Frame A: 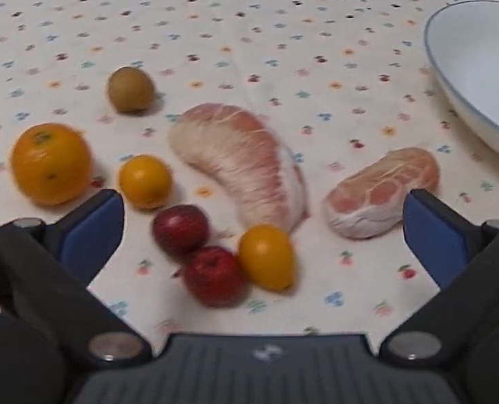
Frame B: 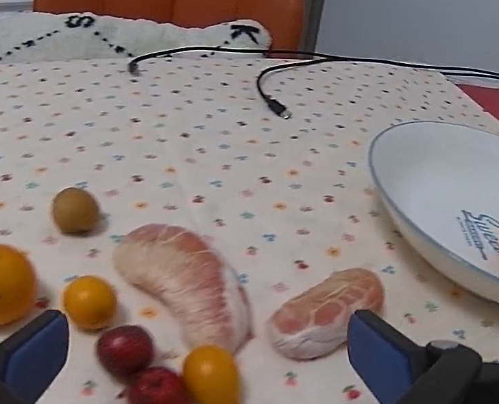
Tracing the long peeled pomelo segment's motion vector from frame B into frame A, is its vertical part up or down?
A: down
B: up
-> B
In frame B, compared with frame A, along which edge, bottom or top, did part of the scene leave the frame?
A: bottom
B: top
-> A
